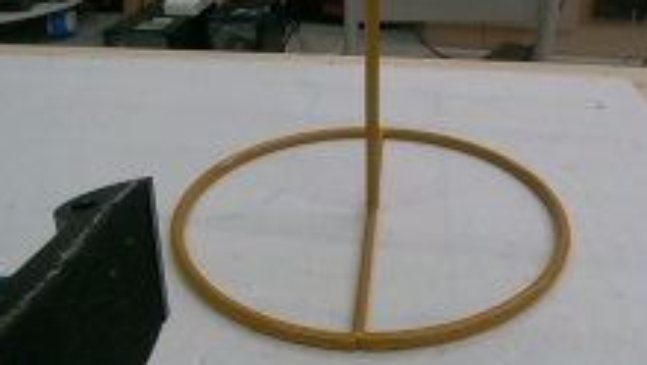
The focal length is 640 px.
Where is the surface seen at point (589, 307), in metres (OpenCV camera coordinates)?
(0.090, 0.042, 0.210)

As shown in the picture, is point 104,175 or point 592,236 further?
point 104,175

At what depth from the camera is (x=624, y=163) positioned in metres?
0.303

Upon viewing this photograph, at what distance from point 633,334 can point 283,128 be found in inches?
8.16

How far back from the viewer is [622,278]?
22.3 centimetres

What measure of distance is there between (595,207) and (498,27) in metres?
2.446

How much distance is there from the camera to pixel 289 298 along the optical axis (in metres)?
0.219

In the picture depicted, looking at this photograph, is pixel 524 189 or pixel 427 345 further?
pixel 524 189

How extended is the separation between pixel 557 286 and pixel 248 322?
108 millimetres

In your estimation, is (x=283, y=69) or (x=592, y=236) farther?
(x=283, y=69)

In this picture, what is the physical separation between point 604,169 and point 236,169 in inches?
6.88

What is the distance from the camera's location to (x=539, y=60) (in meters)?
1.928

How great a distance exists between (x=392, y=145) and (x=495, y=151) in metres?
0.052

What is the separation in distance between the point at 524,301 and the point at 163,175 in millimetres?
175

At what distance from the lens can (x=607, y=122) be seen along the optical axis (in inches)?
13.60

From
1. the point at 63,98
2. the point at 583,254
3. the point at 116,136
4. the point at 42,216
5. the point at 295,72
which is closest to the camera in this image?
the point at 583,254

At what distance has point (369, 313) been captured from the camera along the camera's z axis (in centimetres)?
21.2

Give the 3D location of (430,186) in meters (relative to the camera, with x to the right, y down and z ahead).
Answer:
(0.049, 0.002, 0.285)

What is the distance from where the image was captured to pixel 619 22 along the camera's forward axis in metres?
2.403

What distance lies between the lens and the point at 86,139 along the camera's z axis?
1.105ft

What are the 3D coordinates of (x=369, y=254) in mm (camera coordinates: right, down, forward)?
(17, 27, 236)

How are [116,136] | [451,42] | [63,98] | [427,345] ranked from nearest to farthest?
1. [427,345]
2. [116,136]
3. [63,98]
4. [451,42]

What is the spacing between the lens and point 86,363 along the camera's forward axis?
78 mm
